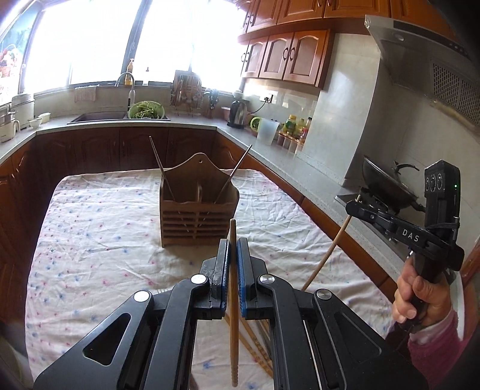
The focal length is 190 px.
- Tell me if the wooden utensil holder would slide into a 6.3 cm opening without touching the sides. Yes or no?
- no
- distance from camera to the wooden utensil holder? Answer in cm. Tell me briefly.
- The depth of the wooden utensil holder is 33.4 cm.
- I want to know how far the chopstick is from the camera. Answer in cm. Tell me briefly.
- The camera sees the chopstick at a depth of 10.9 cm.
